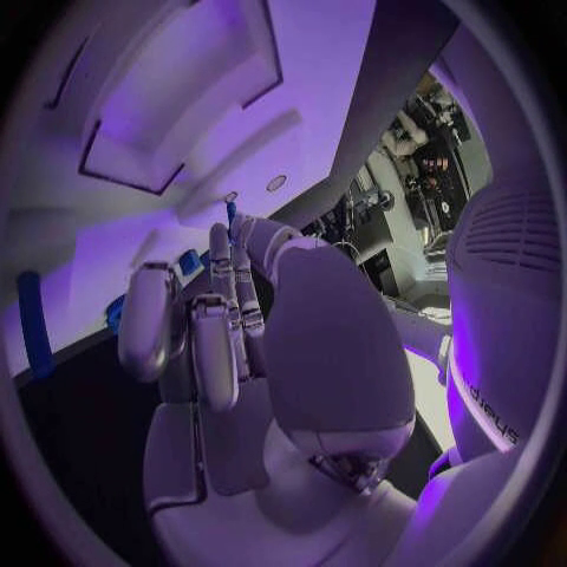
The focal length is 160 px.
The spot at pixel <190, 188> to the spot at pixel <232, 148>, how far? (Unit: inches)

~1.4 in

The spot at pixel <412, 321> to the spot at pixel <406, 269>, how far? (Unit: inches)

~115.2 in

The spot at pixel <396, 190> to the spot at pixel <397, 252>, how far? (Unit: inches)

~35.2 in

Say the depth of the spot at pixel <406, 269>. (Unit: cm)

~244.0 cm

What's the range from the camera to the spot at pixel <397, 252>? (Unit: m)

~2.427 m

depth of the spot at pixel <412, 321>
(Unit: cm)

~35.7 cm

